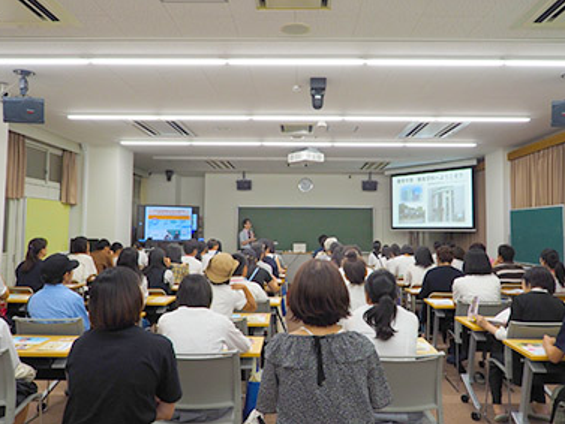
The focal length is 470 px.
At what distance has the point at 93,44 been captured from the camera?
14.3ft

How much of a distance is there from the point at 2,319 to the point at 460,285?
12.1 ft

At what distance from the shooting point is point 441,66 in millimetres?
4668

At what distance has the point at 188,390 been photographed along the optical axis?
2373 mm

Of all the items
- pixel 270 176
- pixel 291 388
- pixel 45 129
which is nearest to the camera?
pixel 291 388

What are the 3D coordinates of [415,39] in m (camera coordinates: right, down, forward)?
(1.18, -1.52, 4.13)

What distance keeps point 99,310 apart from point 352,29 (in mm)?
3104

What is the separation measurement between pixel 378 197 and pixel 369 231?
0.97 m

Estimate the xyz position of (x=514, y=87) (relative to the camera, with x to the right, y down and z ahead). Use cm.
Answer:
(265, -142, 532)

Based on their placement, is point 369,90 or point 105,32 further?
point 369,90

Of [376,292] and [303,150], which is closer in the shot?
[376,292]

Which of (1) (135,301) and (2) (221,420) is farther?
(2) (221,420)

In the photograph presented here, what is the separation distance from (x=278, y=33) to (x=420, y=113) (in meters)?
3.10

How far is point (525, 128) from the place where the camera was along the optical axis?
738 cm

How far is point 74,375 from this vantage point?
5.94 ft

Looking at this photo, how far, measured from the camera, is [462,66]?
4.67 meters

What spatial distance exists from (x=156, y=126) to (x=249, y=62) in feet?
10.9

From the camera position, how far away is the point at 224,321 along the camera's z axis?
260 cm

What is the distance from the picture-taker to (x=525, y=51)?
4.33 m

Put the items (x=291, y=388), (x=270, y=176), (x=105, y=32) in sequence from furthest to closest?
1. (x=270, y=176)
2. (x=105, y=32)
3. (x=291, y=388)

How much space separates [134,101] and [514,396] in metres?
5.31

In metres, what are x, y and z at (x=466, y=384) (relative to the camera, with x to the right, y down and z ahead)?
(1.55, 1.44, 3.91)

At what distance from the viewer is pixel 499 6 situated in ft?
11.6
